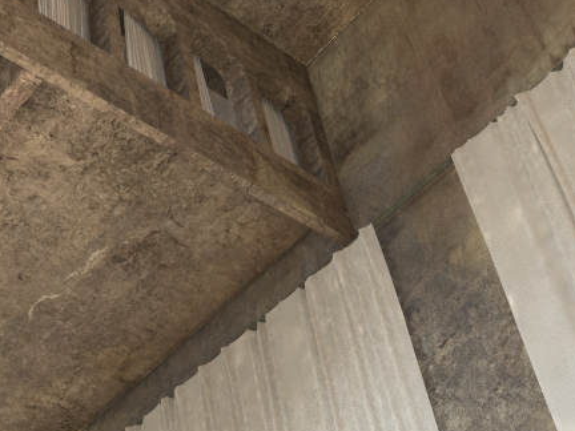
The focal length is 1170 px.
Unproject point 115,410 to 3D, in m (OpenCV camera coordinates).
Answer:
(-1.94, 2.20, 13.02)

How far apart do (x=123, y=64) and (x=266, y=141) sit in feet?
5.60

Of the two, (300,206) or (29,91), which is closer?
(29,91)

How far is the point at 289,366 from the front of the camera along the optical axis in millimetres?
10807

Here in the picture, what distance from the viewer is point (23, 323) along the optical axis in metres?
11.9

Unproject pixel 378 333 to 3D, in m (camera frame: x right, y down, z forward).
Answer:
(0.79, 1.02, 10.09)

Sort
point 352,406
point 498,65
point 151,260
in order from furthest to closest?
point 151,260, point 498,65, point 352,406

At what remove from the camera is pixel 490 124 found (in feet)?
33.2

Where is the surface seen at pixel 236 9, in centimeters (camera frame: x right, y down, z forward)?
(-54, -214, 1237)

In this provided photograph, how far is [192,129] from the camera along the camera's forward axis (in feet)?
33.4

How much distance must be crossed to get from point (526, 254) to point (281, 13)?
4.54 m

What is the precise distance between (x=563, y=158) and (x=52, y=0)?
471 cm

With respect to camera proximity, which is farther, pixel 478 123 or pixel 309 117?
pixel 309 117

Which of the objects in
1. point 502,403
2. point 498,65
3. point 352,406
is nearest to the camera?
point 502,403

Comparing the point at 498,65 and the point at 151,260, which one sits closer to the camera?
the point at 498,65

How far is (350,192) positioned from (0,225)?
3.37 m

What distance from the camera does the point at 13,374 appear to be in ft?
40.8

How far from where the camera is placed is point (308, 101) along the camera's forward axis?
1243 centimetres

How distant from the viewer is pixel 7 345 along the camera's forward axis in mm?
12106

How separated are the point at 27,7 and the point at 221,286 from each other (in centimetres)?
378

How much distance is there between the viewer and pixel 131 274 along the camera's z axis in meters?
11.7

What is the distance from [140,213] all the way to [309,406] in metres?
2.47

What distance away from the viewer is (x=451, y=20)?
37.5 feet
